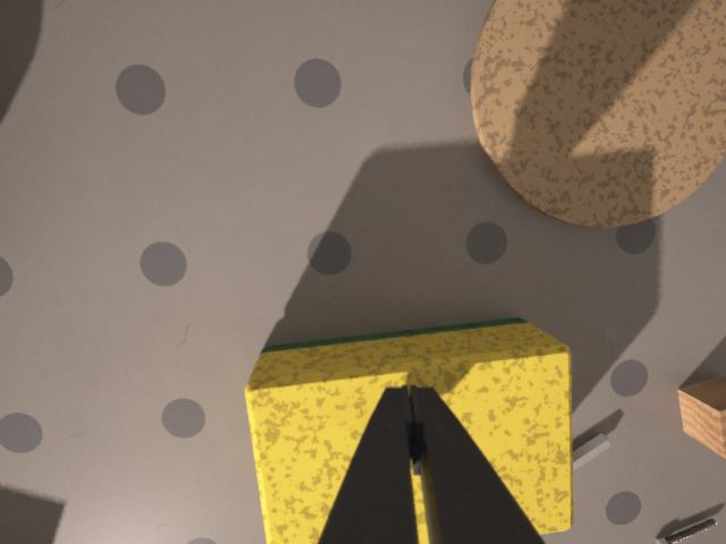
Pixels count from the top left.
distance from the sponge at pixel (x=470, y=372) to the coaster at pixel (x=601, y=103) - 10.1 cm
est. distance the bolt at pixel (x=686, y=533) to the block at pixel (x=706, y=413) - 5.9 cm
est. distance the surface at (x=241, y=169) to the surface at (x=640, y=77) - 13.7 cm
